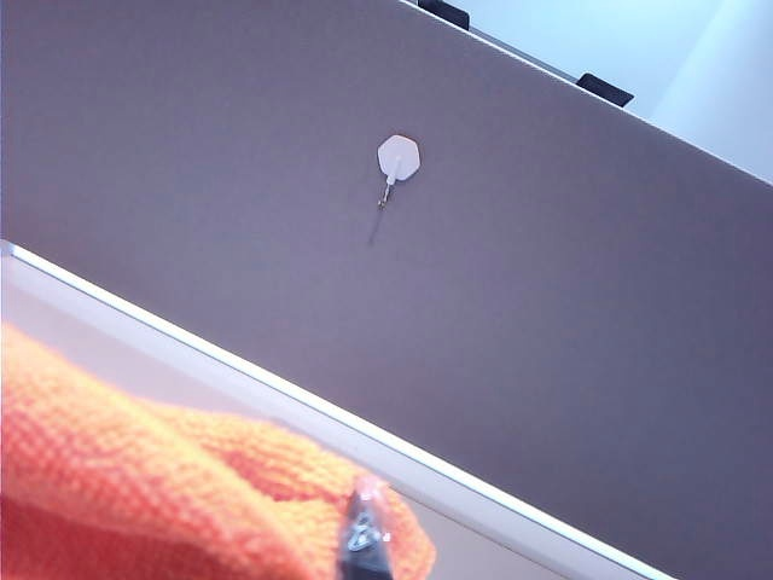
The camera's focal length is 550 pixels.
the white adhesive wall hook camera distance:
394 millimeters
